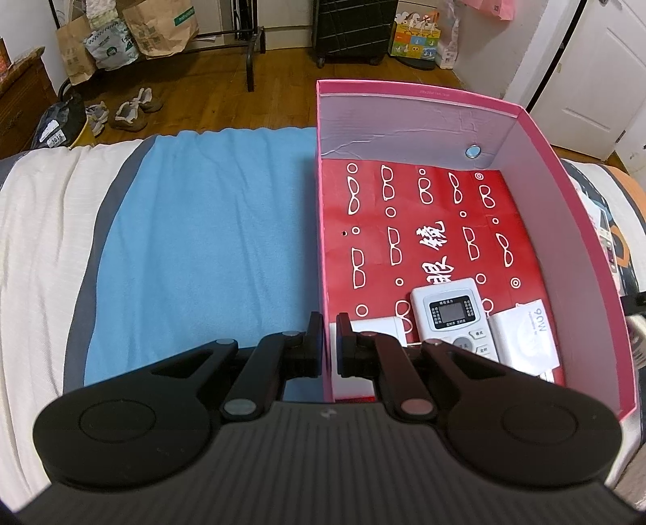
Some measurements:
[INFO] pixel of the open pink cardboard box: (565, 226)
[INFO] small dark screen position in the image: (454, 317)
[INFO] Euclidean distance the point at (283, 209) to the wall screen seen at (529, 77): Not found.
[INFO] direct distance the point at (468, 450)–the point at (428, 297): 18cm.
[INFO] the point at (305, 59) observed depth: 124cm.
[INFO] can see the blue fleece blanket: Yes.
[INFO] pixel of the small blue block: Not in frame.
